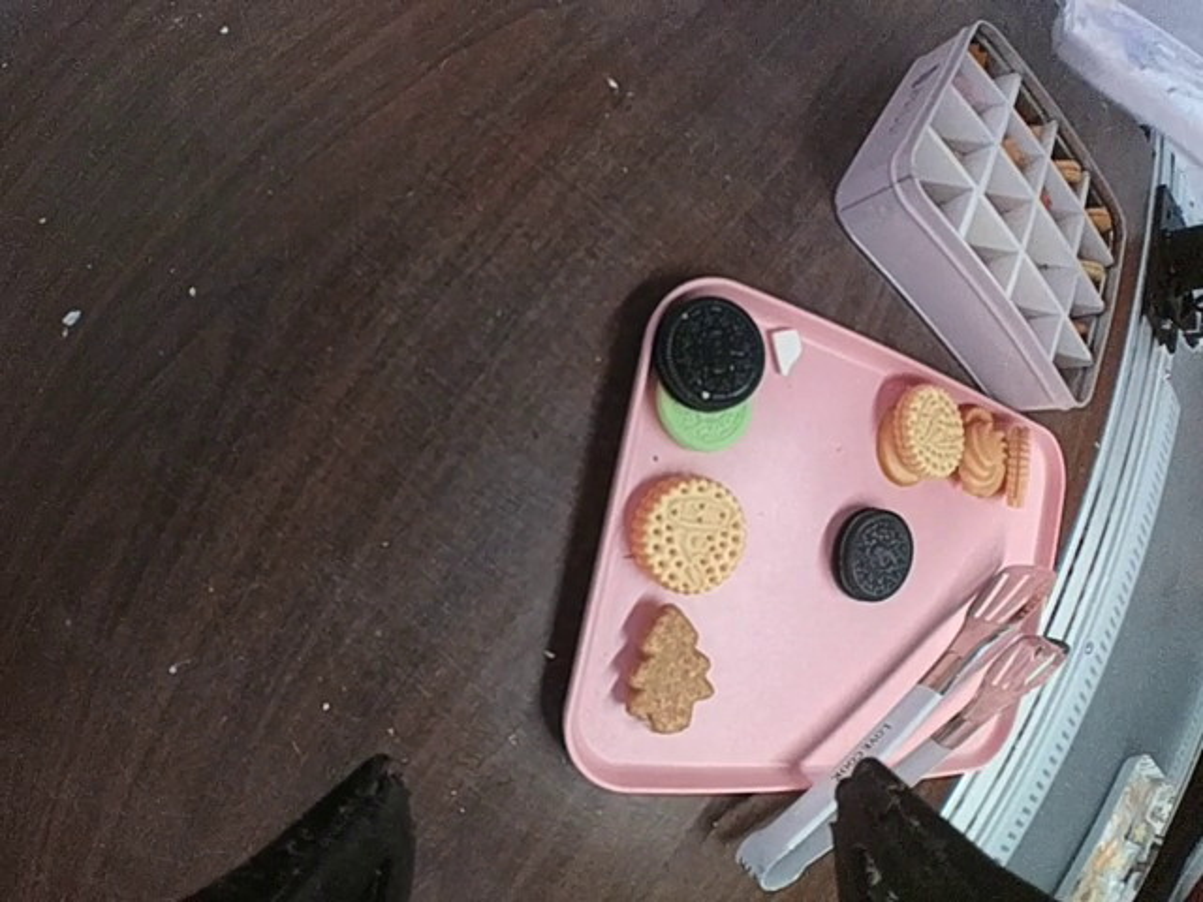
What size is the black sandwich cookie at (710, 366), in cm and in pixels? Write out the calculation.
True size ≈ 4.6 cm
Edge pixels: (710, 297), (710, 410)
Size in the image = 410 − 297 = 113 px
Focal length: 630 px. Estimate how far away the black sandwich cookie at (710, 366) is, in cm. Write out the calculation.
Depth = focal length × true size / size in the image = 630 × 4.6 / 113 = 25.6 cm
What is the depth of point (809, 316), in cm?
27.0
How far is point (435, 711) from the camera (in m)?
0.23
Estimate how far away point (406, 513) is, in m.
0.23
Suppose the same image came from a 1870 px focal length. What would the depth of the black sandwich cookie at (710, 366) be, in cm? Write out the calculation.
Depth = focal length × true size / size in the image = 1870 × 4.6 / 113 = 76.1 cm
